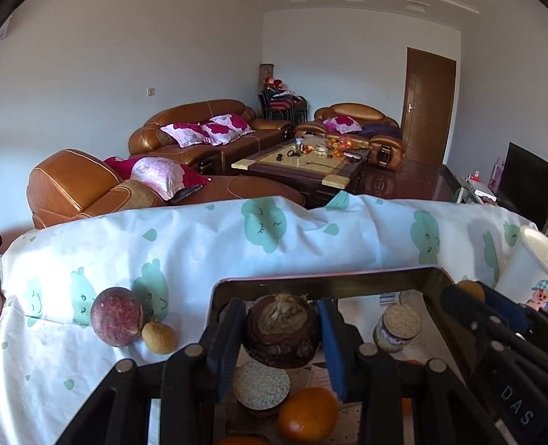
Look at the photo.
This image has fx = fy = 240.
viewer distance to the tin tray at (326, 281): 0.178 m
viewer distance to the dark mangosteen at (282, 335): 0.094 m
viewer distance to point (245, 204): 0.227 m
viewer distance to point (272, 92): 3.675 m
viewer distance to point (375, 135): 3.031 m
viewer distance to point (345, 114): 3.437 m
